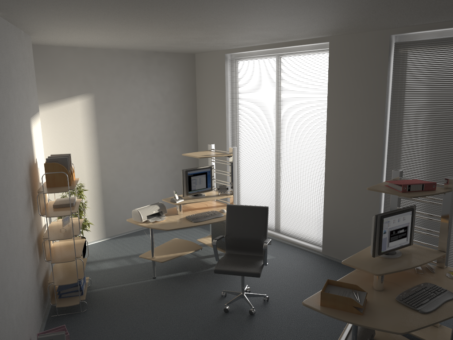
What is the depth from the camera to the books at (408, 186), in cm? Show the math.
Opposite edges: (386, 185), (436, 183)
Physical size across the line of sight ≈ 44.5 cm
Apparent size = √((436 − 386)² + (185 − 183)²) = 50 px
Focal length ≈ 390 px
Depth = focal length × physical size ÷ apparent size = 390 × 44.5 ÷ 50 = 347.1 cm
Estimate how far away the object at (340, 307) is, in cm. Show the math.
Opposite edges: (320, 305), (365, 305)
Physical size across the line of sight ≈ 33.9 cm
Apparent size = 365 − 320 = 45 px
Depth = focal length × physical size ÷ apparent size = 390 × 33.9 ÷ 45 = 293.8 cm
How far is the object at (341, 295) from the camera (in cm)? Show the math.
Opposite edges: (321, 291), (365, 300)
Physical size across the line of sight ≈ 34.5 cm
Apparent size = √((365 − 321)² + (300 − 291)²) = 45 px
Depth = focal length × physical size ÷ apparent size = 390 × 34.5 ÷ 45 = 299.0 cm
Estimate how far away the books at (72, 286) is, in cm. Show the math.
Opposite edges: (56, 291), (85, 281)
Physical size across the line of sight ≈ 34.7 cm
Apparent size = √((85 − 56)² + (291 − 281)²) = 31 px
Depth = focal length × physical size ÷ apparent size = 390 × 34.7 ÷ 31 = 436.5 cm
